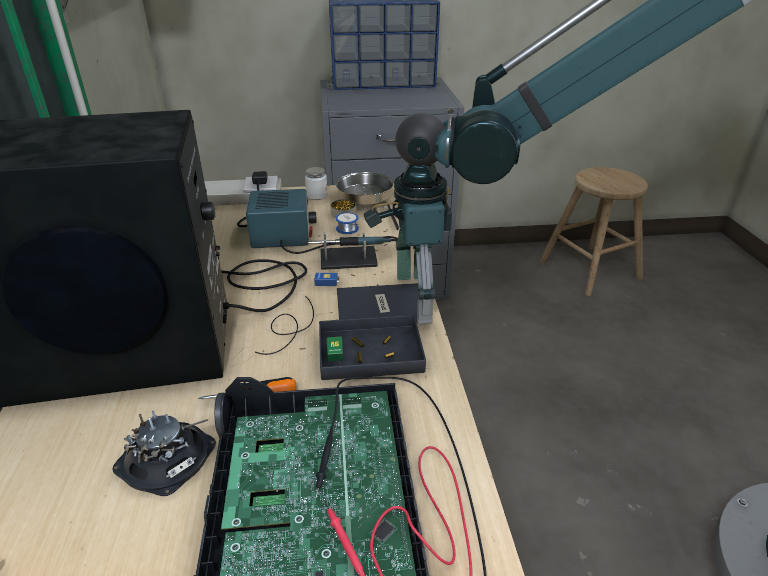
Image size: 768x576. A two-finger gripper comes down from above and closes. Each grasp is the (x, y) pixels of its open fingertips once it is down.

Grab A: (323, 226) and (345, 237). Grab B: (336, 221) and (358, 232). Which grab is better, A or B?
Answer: B

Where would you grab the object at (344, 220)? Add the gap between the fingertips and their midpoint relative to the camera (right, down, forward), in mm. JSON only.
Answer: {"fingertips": [[332, 227], [361, 226]], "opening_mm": 69, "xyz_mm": [-86, -144, 1326]}

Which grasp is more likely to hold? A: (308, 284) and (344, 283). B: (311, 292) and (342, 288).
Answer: A

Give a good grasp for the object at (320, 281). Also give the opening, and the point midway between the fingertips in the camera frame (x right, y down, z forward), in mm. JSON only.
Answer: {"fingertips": [[311, 281], [341, 279]], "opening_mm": 61, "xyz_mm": [-116, -15, 1138]}

